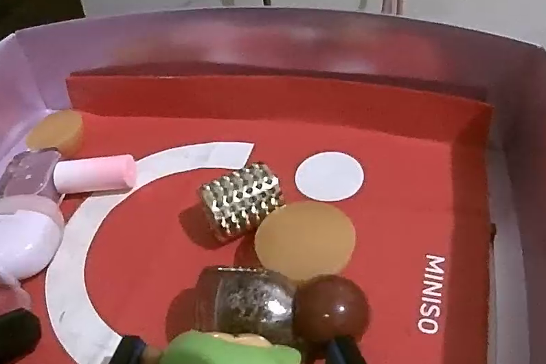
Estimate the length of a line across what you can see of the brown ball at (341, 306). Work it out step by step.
Physical size ≈ 2.4 cm
Opposite edges: (293, 312), (368, 304)
Apparent size = sqrt((368 - 293)^2 + (312 - 304)^2) = 75 px
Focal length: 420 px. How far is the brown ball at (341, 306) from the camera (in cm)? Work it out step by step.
Distance = focal length * physical size / apparent size = 420 * 2.4 / 75 = 13.4 cm
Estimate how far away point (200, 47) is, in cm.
21.0
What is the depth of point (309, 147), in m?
0.208
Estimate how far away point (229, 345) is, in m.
0.103
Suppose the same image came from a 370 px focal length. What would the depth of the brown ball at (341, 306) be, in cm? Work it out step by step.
Distance = focal length * physical size / apparent size = 370 * 2.4 / 75 = 11.8 cm
